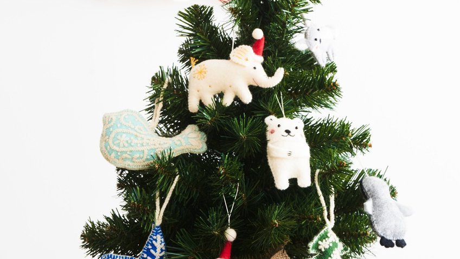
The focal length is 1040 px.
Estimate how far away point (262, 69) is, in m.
1.190
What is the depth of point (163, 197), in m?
1.194
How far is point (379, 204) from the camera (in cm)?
116.7
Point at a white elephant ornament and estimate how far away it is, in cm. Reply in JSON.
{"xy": [231, 76], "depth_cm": 119.5}
